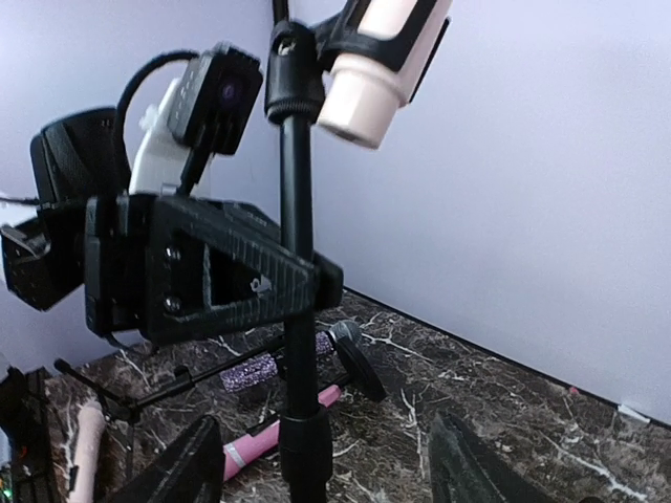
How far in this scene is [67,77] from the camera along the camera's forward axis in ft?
1.651

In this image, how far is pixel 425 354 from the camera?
1.998 ft

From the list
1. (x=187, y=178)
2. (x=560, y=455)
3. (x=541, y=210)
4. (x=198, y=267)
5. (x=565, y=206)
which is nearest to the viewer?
(x=198, y=267)

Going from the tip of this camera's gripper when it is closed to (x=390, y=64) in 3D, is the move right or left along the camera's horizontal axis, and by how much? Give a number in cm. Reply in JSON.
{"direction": "right", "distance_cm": 2.1}

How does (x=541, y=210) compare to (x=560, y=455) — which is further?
(x=541, y=210)

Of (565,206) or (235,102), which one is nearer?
(235,102)

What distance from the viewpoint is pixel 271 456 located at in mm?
431

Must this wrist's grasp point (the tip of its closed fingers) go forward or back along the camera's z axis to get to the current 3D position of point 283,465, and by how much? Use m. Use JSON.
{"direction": "forward", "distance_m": 0.036}

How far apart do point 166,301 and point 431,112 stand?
22.33 inches

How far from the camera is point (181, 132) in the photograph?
154 mm

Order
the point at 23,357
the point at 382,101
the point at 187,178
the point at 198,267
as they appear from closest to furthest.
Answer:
the point at 382,101
the point at 198,267
the point at 187,178
the point at 23,357

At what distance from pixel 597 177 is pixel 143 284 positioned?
1.760ft

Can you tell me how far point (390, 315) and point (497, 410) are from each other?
1.031 ft

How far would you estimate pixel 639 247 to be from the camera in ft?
1.207

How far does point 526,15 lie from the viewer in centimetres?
38.6

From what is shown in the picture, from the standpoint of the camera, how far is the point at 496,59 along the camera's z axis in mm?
451

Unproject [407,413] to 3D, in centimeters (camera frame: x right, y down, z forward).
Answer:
(12.1, 23.9, 48.8)

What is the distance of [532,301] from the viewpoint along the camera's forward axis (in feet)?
1.734

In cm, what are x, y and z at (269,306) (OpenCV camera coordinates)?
(-2.0, 1.9, 12.6)

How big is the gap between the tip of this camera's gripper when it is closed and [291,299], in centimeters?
4.8

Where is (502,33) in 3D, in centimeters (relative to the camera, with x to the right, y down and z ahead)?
(26.6, -33.0, 42.6)

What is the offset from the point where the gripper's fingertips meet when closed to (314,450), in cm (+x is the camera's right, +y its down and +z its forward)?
(-0.5, 2.6, 3.3)

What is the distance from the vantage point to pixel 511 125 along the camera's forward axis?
47.4cm

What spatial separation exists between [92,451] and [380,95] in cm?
54.0

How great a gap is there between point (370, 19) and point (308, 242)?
85 mm

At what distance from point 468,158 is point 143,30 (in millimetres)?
676

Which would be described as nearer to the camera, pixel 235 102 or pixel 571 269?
pixel 235 102
